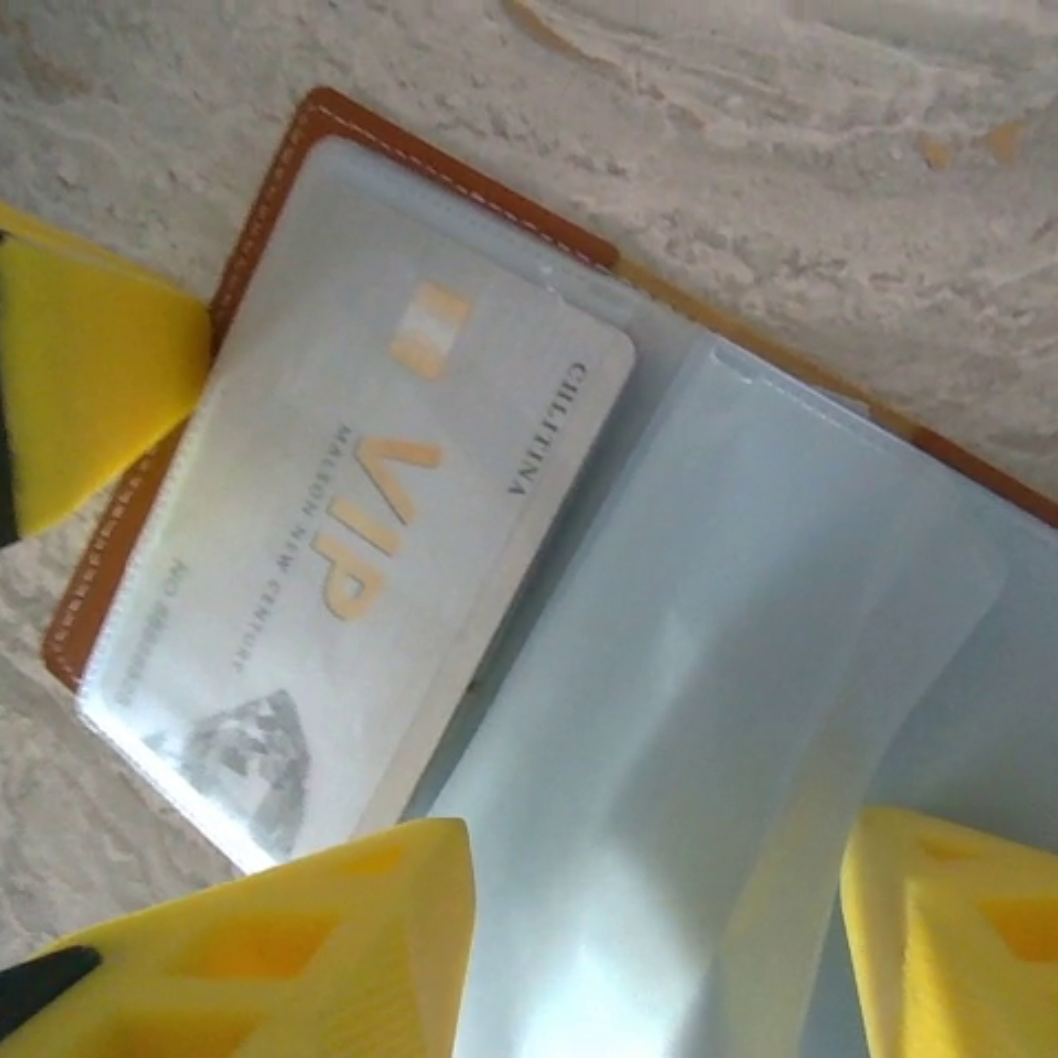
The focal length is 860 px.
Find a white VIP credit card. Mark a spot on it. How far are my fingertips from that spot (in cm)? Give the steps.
Where the fingertips would meet: pixel (658, 855), depth ≈ 9.3 cm
White VIP credit card: pixel (408, 402), depth ≈ 11.9 cm
Forward = object depth - fingertip depth = 11.9 - 9.3 = 2.6 cm
Right of the fingertips ≈ -3.4 cm
Down from the fingertips ≈ -5.3 cm
Straight-line distance = √(forward² + right² + down²) = √(2.6² + (-3.4)² + (-5.3)²) = 6.8 cm
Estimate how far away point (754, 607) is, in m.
0.095
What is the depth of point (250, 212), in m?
0.133
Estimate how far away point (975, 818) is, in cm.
9.3
